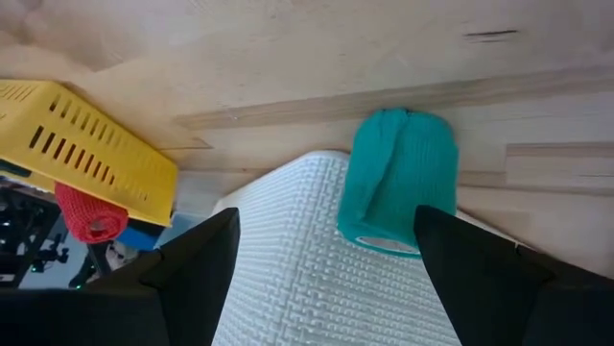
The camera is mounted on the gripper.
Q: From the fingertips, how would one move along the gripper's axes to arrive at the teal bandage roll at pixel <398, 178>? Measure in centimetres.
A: 2.7 cm right, 1.0 cm up, 1.9 cm forward.
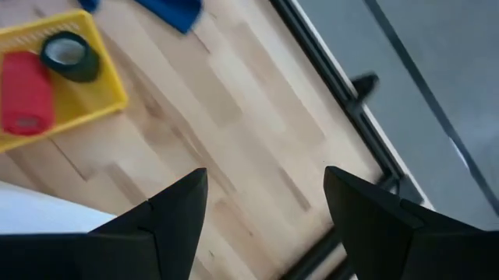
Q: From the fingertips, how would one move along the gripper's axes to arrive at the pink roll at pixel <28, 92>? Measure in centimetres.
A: 22.6 cm left, 1.2 cm up, 15.1 cm forward.
